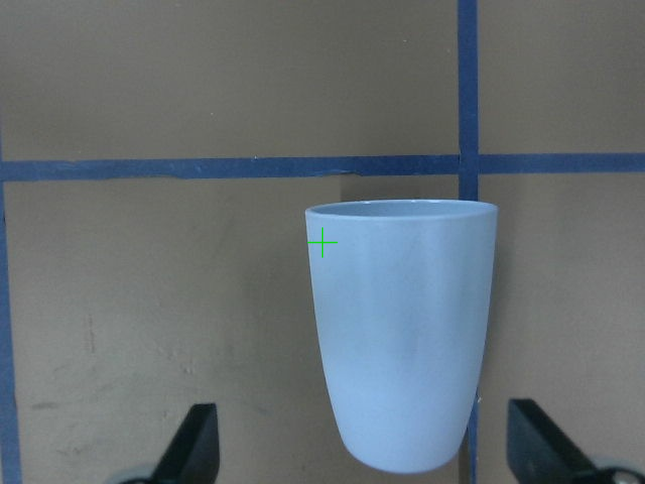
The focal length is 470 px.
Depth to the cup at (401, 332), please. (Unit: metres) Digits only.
0.174
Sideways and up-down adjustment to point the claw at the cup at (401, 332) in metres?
0.016 to the right, 0.023 up
